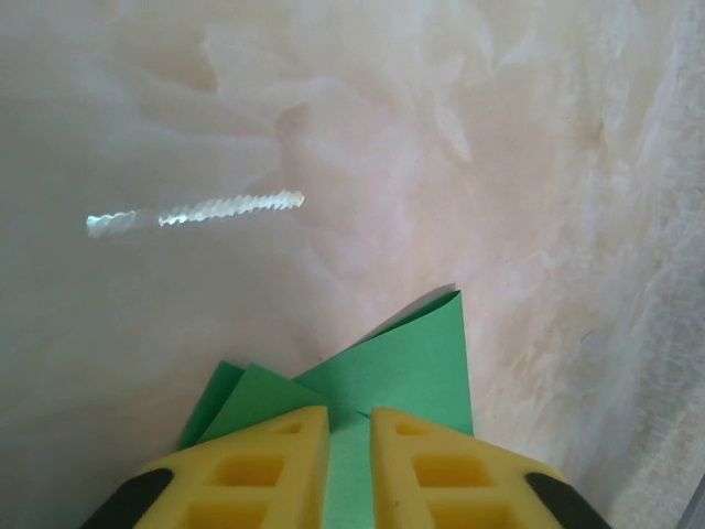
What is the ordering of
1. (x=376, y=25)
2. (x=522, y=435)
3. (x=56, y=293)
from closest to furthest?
(x=56, y=293), (x=376, y=25), (x=522, y=435)

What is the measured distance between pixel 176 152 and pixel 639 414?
0.987 feet

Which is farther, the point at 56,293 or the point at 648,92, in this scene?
the point at 648,92

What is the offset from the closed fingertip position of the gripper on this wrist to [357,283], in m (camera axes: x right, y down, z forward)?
(0.002, -0.031, 0.001)

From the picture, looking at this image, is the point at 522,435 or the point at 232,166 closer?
the point at 232,166

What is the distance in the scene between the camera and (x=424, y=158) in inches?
4.04

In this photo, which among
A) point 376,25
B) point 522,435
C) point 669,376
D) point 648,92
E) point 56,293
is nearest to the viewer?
point 56,293

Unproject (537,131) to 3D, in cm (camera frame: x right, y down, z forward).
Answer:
(5.9, -4.2, 13.3)

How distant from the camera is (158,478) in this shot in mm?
61

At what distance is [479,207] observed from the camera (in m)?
0.120

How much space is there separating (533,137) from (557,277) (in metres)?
0.055

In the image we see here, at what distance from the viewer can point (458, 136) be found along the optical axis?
109 mm

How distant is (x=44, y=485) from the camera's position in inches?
2.42

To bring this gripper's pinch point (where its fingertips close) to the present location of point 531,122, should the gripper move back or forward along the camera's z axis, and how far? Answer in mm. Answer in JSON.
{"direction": "forward", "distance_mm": 37}

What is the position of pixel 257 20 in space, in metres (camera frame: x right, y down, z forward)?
(-0.015, -0.041, 0.071)

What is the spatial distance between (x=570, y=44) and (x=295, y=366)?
13.3 cm

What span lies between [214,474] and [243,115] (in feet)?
0.189

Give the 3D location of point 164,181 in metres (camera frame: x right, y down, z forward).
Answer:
(-0.027, -0.013, 0.065)

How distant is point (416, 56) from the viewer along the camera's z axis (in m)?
0.096

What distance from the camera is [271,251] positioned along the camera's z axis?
0.080 meters

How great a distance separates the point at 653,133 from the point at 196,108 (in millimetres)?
217

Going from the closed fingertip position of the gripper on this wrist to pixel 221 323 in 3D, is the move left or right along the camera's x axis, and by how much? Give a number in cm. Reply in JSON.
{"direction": "left", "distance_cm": 2.2}

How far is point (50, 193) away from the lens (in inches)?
2.22

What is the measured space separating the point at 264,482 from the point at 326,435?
1.9 centimetres

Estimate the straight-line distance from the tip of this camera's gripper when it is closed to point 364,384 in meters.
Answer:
0.010

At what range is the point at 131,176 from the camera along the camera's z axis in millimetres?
62
